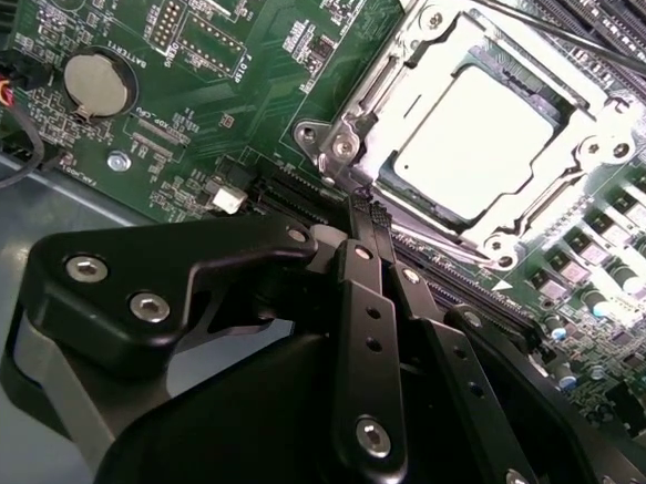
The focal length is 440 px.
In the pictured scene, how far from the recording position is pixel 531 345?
0.613ft

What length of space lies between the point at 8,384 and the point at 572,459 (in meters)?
0.105

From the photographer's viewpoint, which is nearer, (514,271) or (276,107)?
(276,107)

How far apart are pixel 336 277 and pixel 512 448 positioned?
0.167 ft

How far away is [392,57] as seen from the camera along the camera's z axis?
0.133 m

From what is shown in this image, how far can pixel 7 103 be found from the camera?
0.131 m

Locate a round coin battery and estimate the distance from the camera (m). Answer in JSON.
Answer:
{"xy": [96, 82], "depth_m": 0.140}

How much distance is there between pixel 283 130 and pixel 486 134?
6.8 cm

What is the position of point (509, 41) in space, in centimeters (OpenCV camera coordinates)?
(5.7, -6.1, 13.3)

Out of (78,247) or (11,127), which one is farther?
(11,127)

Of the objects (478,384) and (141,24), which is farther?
(141,24)

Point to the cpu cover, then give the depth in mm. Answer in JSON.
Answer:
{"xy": [377, 103], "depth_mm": 141}

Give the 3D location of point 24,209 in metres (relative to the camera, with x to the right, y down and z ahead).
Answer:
(-0.101, -0.011, 0.149)

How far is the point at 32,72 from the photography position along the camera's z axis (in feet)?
0.452

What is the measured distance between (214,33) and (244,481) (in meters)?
0.128

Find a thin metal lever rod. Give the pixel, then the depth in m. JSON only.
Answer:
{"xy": [573, 38], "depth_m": 0.131}

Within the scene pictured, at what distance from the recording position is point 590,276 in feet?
0.588

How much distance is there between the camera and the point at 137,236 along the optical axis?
8.6 centimetres

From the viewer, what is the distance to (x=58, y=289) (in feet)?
0.221

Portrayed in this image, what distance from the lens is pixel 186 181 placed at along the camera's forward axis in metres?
0.164
